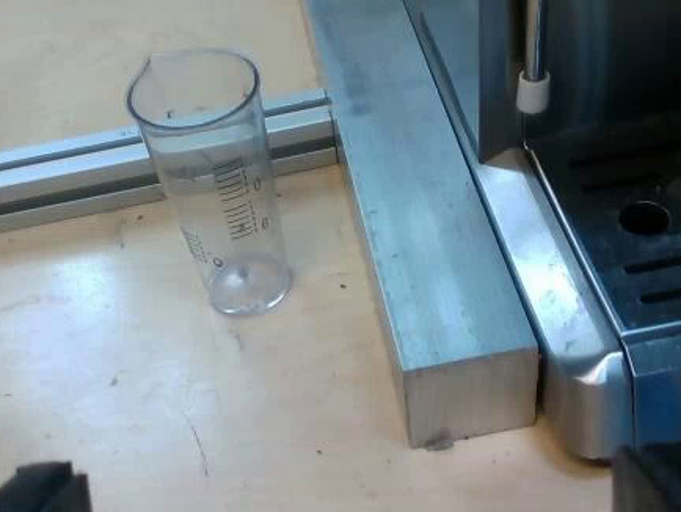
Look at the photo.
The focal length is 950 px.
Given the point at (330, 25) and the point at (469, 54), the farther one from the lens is the point at (330, 25).
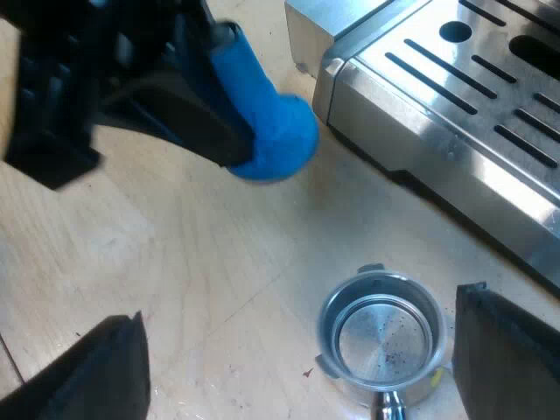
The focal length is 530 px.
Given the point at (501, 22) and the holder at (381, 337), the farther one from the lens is the point at (501, 22).
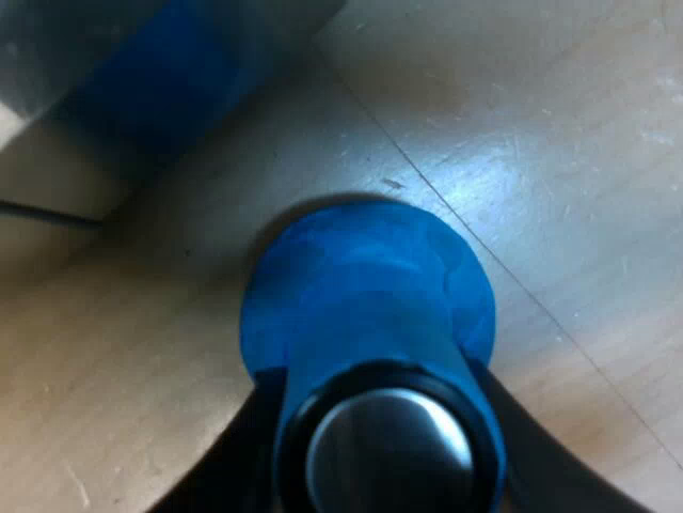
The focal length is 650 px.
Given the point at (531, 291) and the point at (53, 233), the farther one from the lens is the point at (531, 291).
